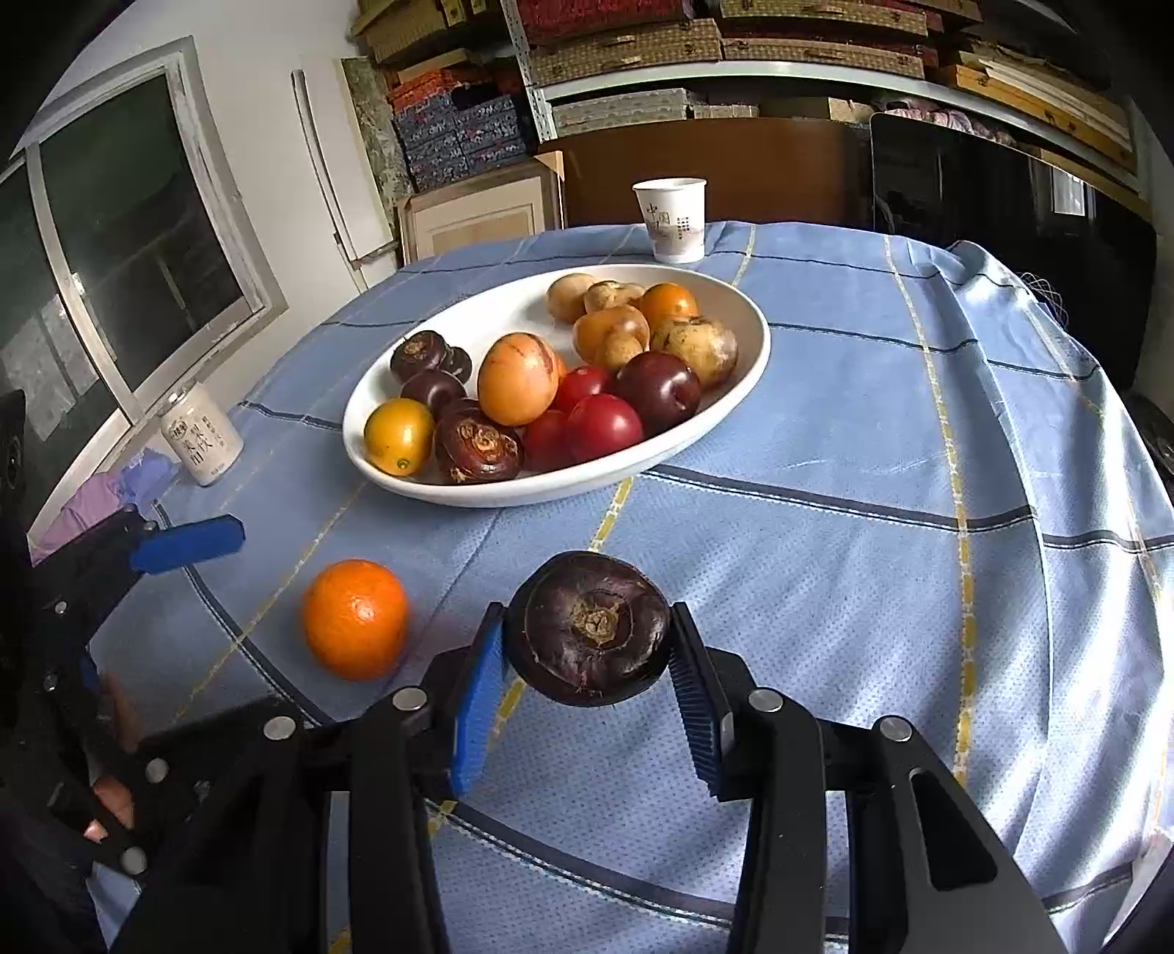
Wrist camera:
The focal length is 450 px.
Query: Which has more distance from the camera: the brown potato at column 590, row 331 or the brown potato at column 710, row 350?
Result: the brown potato at column 590, row 331
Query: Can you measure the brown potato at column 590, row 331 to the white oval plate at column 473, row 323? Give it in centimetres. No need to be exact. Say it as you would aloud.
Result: fourteen centimetres
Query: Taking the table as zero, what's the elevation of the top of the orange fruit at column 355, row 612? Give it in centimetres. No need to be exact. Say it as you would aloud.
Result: four centimetres
